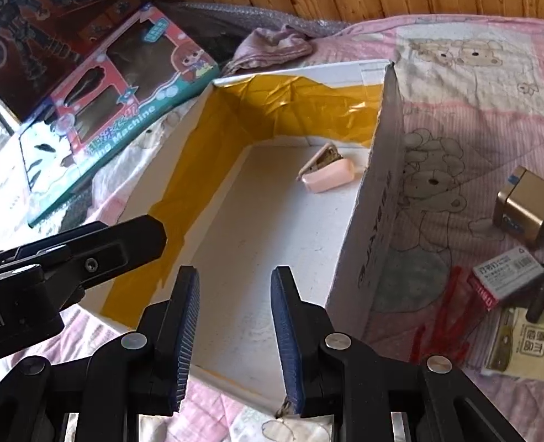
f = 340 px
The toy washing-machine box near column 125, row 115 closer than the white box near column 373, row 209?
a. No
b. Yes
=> a
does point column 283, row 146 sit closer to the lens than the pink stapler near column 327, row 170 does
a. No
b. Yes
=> a
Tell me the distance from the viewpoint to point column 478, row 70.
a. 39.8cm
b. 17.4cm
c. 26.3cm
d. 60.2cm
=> a
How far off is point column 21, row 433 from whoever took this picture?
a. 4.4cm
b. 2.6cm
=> a
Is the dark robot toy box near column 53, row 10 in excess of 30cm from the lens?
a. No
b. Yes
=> b
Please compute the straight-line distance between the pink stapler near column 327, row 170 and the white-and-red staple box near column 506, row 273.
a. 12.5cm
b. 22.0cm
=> b
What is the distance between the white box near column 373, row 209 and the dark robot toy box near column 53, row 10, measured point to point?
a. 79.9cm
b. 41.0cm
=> a
